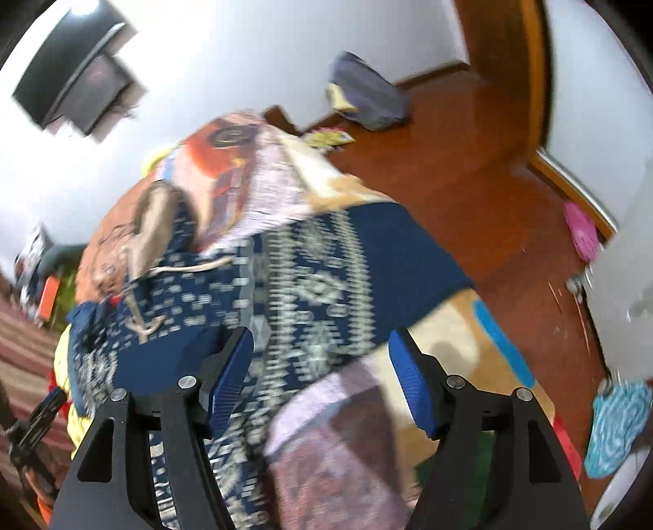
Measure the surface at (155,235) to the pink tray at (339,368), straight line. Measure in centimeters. not in view
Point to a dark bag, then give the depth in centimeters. (368,98), 100.8 centimetres
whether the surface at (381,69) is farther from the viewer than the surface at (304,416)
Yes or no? yes
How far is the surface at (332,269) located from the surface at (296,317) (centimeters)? 5.1 centimetres
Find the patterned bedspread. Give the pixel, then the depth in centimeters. (257,184), 39.7 centimetres
